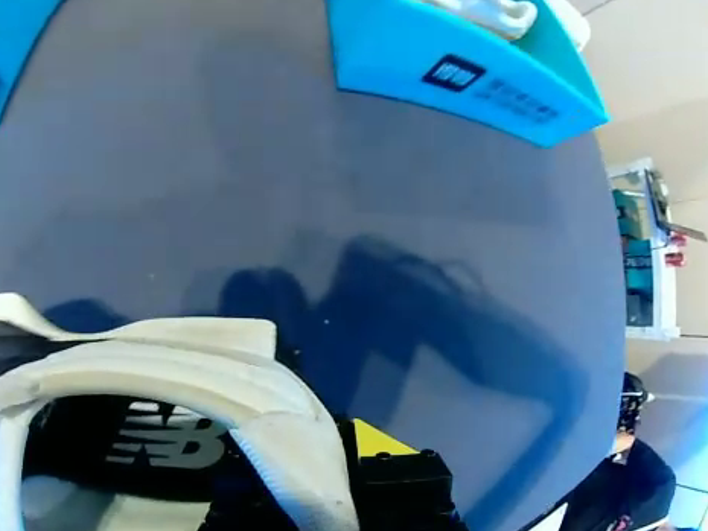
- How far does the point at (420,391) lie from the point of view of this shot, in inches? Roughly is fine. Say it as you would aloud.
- Twelve inches.
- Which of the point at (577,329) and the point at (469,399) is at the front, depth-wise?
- The point at (469,399).
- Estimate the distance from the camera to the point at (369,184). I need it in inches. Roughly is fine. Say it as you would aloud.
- Twelve inches.
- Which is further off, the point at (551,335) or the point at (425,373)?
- The point at (551,335).
